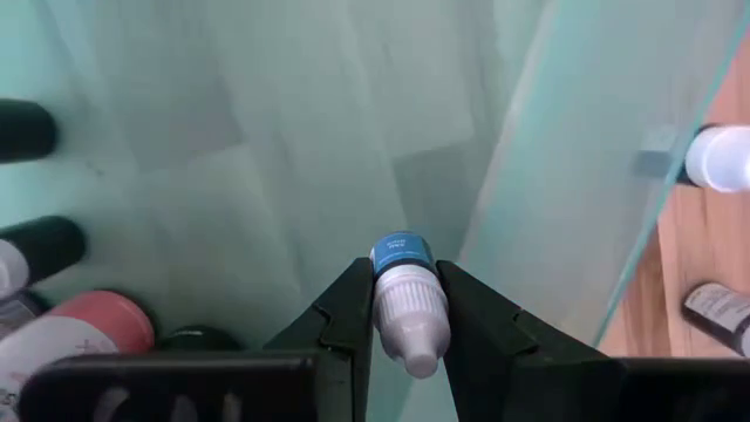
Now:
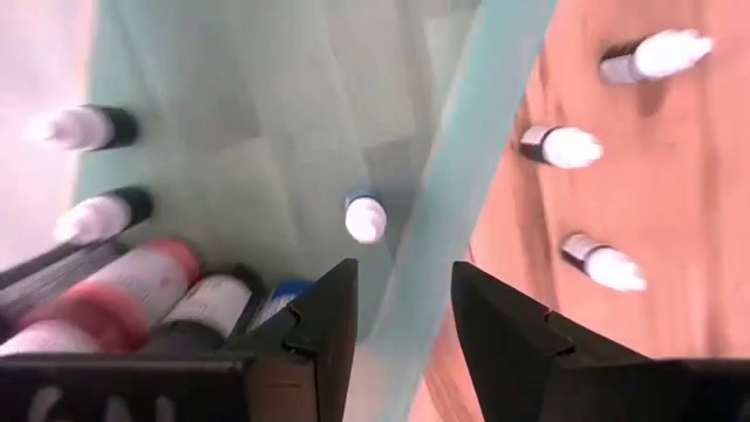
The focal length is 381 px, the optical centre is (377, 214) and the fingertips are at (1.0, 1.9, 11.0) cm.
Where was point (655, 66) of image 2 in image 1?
out of view
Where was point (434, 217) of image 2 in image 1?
[495, 260]
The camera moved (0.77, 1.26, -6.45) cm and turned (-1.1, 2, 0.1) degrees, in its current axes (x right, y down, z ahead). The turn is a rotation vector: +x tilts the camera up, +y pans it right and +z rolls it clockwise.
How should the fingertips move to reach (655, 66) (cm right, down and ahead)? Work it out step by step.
Match in image 1: out of view, so can't triangulate
Depth by eye: about 15.9 cm
Right of the camera: about 11.8 cm
Down from the camera: about -6.3 cm
From the fingertips = (right, down, depth) - fingertips = (11.8, -6.3, 15.9) - (1.0, 1.9, 11.0) = (10.8, -8.2, 4.9) cm
Between the fingers? no
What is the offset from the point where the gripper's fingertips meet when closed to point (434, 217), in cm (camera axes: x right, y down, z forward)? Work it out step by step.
Match in image 1: (495, 260)
Lens distortion: small
Corrected for the turn = (495, 260) rotated by (1.1, -2, -0.1) degrees = (480, 252)
Parallax in x = 480 - 434 = 46 px
Pixels from centre = 480 - 377 = 103 px
Depth = (focal length * move right - pixels from centre * move ahead) / parallax = (381 * 0.77 - 103 * (-6.45)) / 46 = (293.37 - (-664.35)) / 46 = 957.72 / 46 = 20.8 cm
Right of the camera = (x - centre x) * depth / focal length = (434 - 377) * 20.8 / 381 = 3.1 cm
Down from the camera = (y - centre y) * depth / focal length = (217 - 214) * 20.8 / 381 = 0.2 cm
From the fingertips = (right, down, depth) - fingertips = (3.1, 0.2, 20.8) - (1.0, 1.9, 11.0) = (2.1, -1.7, 9.8) cm
Between the fingers? no
